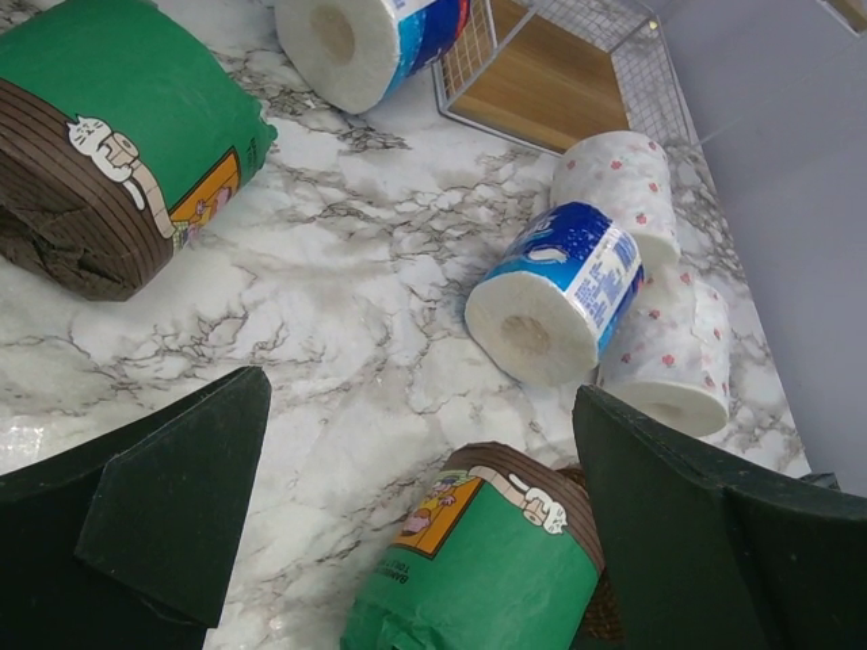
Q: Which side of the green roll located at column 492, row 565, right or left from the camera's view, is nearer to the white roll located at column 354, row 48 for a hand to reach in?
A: left
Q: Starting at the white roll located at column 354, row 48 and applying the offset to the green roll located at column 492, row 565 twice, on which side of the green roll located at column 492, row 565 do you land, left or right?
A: right
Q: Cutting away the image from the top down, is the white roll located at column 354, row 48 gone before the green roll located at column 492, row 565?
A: yes
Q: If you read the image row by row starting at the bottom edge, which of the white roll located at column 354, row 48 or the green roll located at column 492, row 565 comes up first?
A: the green roll
